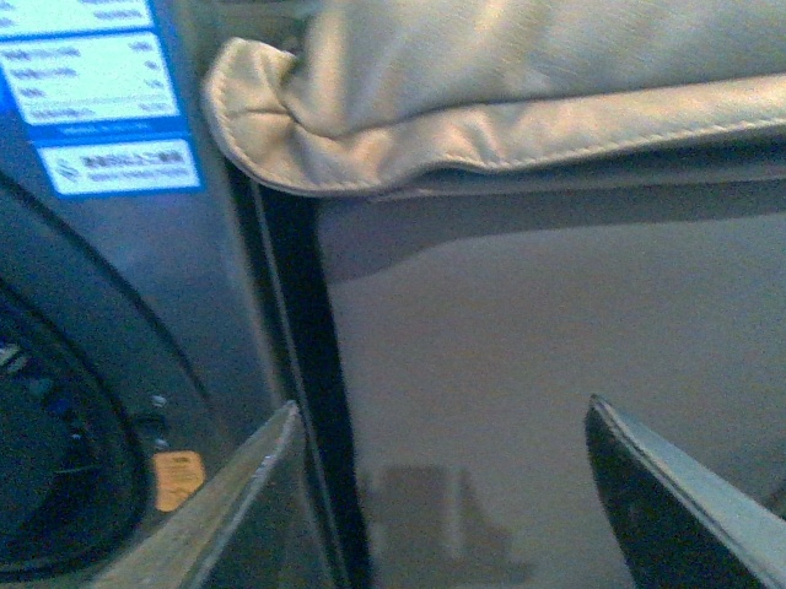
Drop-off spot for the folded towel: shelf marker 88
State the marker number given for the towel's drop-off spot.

Shelf marker 88

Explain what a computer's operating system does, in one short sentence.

It manages the computer's hardware and lets programs run.

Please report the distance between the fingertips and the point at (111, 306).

21.3 cm.

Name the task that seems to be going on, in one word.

Laundry

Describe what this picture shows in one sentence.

Two dark gripper fingers reach toward a plain grey panel with a beige stitched cover draped over the top, next to a dark front-loading washing machine with a blue and white label.

